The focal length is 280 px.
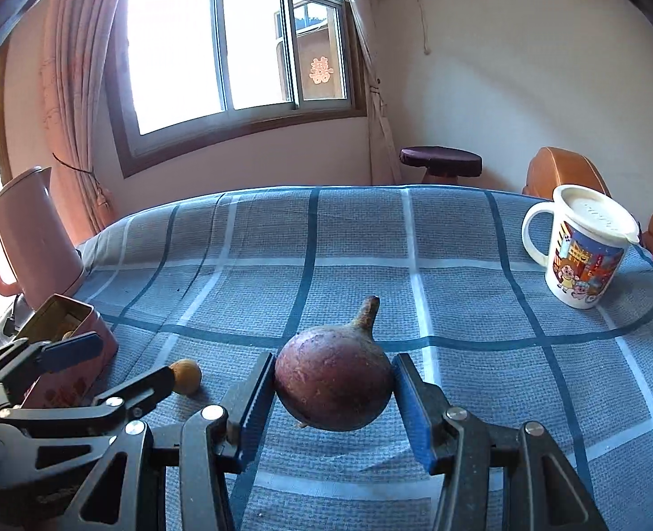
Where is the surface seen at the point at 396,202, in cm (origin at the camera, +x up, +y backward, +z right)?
(6.9, -28.8, 7.5)

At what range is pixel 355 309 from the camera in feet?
0.73

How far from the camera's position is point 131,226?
0.36m

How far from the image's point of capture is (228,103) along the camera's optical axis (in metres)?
1.19

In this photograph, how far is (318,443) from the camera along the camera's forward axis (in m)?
0.13

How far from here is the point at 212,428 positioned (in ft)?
0.21

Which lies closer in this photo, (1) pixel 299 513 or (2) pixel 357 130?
(1) pixel 299 513

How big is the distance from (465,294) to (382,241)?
99mm

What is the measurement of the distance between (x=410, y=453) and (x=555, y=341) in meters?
0.15

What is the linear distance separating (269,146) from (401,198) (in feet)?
4.38

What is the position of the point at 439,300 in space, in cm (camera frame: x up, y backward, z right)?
(-2.8, -21.8, 9.6)

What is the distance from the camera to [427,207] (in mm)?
279

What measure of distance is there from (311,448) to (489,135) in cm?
235.2

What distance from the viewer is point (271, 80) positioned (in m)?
1.39

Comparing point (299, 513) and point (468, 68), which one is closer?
point (299, 513)

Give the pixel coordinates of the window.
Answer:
(235, 55)

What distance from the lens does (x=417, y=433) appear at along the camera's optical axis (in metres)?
0.07

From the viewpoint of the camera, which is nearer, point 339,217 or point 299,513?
point 299,513
